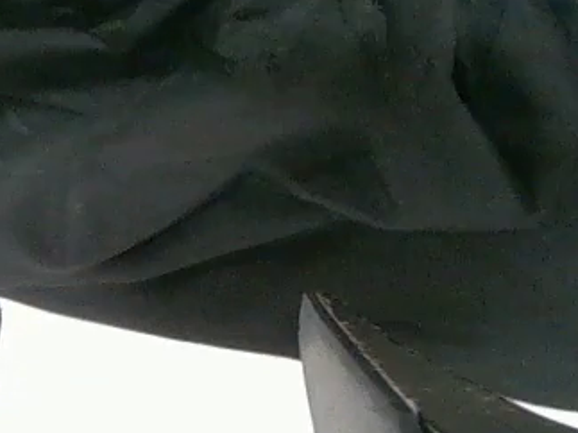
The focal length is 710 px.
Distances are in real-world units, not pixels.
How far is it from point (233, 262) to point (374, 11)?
0.253 ft

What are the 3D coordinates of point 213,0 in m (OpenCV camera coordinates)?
(-0.018, -0.050, 0.163)

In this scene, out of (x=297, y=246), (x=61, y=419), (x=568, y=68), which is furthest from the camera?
(x=61, y=419)

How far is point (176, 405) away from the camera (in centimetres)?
27.7

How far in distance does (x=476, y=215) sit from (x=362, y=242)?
0.030 m

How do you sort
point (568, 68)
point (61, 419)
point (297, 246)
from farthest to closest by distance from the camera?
point (61, 419)
point (297, 246)
point (568, 68)

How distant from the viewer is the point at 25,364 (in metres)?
0.279

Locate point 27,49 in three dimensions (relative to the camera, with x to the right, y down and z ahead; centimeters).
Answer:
(-6.3, -4.1, 16.4)

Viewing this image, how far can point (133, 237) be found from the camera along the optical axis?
184 millimetres

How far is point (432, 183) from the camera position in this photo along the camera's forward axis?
6.82 inches

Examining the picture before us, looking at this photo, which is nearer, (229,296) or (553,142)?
(553,142)

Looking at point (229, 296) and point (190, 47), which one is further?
point (229, 296)

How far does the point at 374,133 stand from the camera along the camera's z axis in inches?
6.70

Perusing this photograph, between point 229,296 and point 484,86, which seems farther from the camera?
point 229,296

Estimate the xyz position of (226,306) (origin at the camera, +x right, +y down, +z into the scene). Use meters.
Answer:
(-0.019, 0.027, 0.207)

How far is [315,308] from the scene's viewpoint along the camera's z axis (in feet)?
0.455

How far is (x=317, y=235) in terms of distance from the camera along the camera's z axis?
192 mm

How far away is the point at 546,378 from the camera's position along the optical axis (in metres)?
0.204

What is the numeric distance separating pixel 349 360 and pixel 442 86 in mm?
80

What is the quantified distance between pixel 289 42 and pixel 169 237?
61 millimetres

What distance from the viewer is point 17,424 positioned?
29.4cm

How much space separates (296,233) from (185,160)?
0.038 metres
